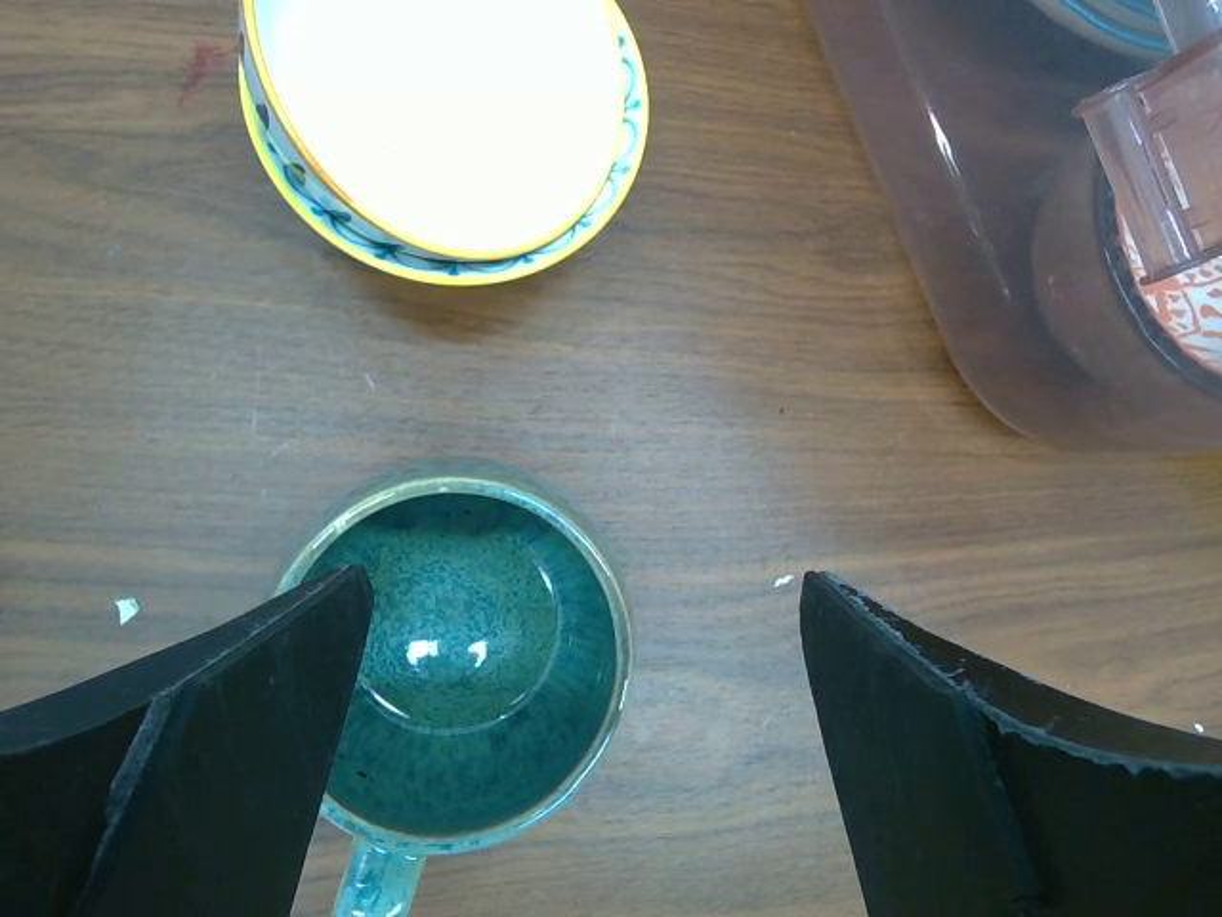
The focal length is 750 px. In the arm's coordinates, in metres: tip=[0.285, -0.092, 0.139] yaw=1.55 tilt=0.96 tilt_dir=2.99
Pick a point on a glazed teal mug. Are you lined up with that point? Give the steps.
Glazed teal mug: at (489, 688)
Going straight down, the gripper lands at: (531, 569)
Error right in the picture ~ -0.014 m
Error up in the picture ~ -0.040 m
Picture right, in the arm's axes = (cos(yaw), sin(yaw)) = (cos(1.55), sin(1.55)) = (0.021, 1.000)
Picture up, in the arm's axes = (-sin(yaw), cos(yaw)) = (-1.000, 0.021)
Move = error right * picture right + error up * picture up = -0.014 * (0.021, 1.000) + (-0.040) * (-1.000, 0.021) = (0.040, -0.015) m
Target = tip + move = (0.285, -0.092) + (0.040, -0.015) = (0.325, -0.107) m
Length of the move = sqrt(0.040**2 + (-0.015)**2) = 0.043 m
Lined up (within 0.02 m)? 0.043 >= 0.02, so no
